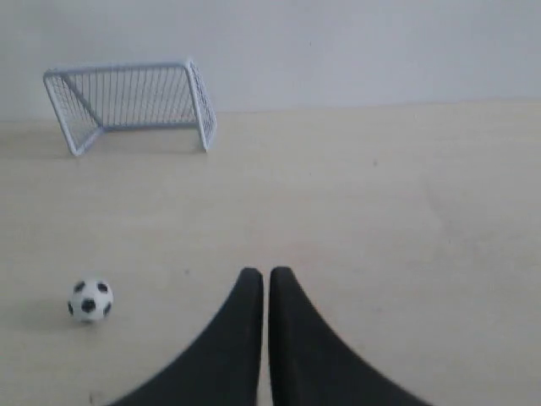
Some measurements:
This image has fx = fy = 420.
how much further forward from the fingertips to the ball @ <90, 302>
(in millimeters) 187mm or so.
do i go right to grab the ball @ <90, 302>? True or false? False.
